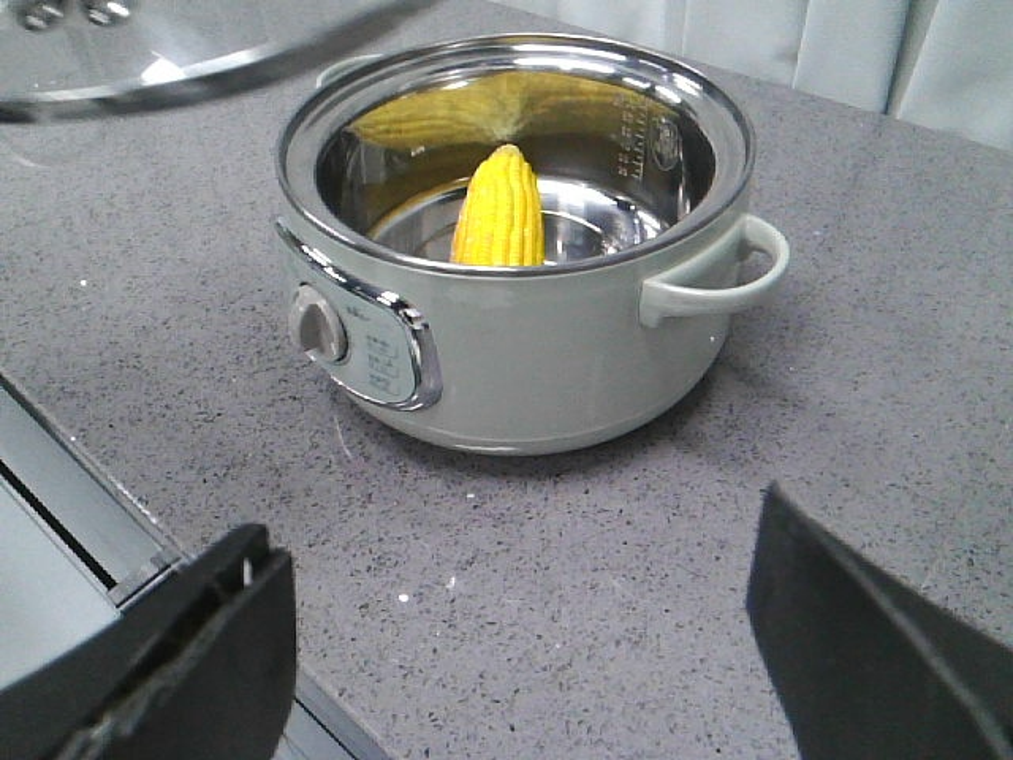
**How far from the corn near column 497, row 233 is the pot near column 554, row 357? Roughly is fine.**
10cm

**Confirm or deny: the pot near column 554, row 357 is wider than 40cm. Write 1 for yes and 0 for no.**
0

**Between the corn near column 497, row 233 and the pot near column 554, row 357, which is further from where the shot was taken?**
the corn

